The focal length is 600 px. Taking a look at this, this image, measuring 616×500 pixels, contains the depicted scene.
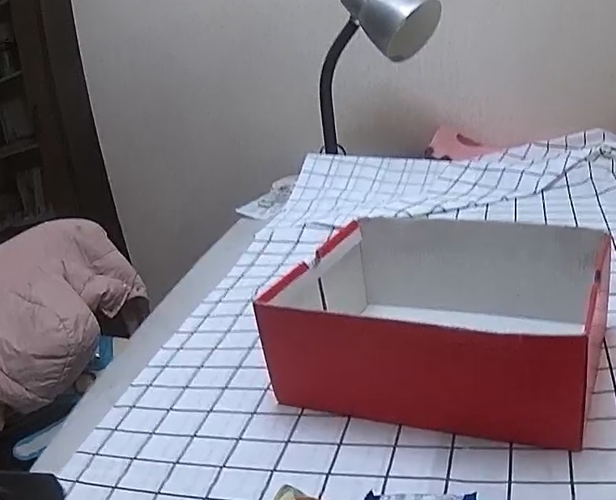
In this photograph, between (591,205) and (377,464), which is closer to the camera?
(377,464)

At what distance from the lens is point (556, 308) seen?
59.9 centimetres

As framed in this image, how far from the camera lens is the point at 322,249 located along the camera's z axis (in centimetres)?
62.3

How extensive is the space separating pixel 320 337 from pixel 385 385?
0.220 feet

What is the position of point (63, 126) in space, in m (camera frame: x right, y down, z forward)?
(-1.245, -0.667, 2.866)

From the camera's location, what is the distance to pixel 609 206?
908 mm

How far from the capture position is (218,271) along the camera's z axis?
91.5 centimetres

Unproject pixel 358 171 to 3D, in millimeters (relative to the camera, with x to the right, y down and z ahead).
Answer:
(97, -156, 1182)

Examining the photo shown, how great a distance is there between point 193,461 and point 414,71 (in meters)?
1.035

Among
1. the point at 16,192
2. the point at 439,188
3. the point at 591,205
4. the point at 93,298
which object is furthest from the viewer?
the point at 16,192

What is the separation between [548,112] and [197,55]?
810mm

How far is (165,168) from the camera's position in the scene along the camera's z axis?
1.510 m

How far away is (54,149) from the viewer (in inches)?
115.59

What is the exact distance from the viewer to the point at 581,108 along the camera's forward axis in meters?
1.220

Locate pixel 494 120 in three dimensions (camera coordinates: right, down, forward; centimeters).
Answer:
(40.4, -30.0, 128.9)

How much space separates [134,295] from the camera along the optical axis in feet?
4.442

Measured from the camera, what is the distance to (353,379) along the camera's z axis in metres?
0.499

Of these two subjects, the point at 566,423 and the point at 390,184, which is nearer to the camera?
the point at 566,423

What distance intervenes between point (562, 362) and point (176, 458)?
0.342m

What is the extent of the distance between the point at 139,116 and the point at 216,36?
0.285 meters

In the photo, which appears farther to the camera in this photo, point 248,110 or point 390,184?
point 248,110

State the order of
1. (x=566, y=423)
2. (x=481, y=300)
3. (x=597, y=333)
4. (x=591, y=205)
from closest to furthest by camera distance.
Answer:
(x=566, y=423) → (x=597, y=333) → (x=481, y=300) → (x=591, y=205)

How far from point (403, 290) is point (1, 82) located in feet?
10.287
